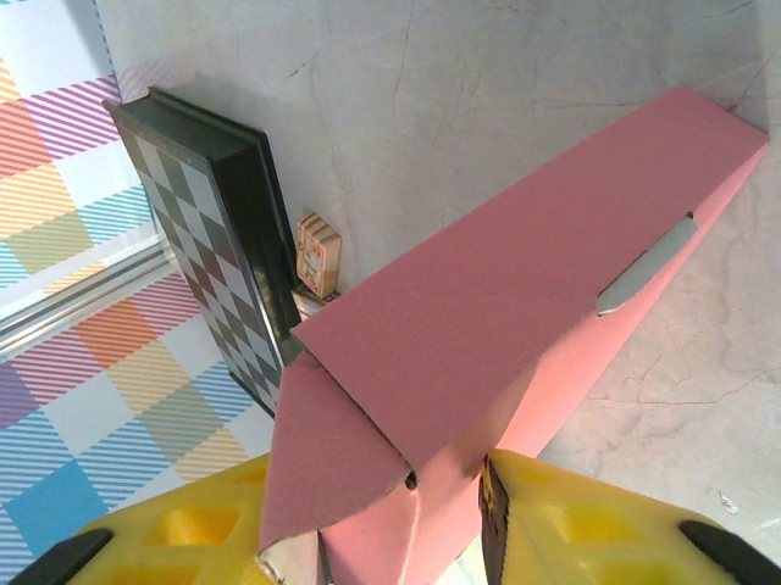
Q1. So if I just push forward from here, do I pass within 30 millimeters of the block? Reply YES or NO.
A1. NO

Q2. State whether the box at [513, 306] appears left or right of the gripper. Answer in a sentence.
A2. Relative to the end effector, the box falls on the right.

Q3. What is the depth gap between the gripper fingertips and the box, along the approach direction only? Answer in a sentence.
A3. The along-axis distance from the fingertips to the box works out to 6 millimeters.

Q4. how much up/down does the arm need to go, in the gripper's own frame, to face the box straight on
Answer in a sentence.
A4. For the arm to point straight at the box, its up/down shift in the gripper's own frame is 34 millimeters up.

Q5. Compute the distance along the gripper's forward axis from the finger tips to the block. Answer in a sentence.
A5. Ignoring sideways offset, the block is ahead of the fingertips along the approach axis by 224 millimeters.

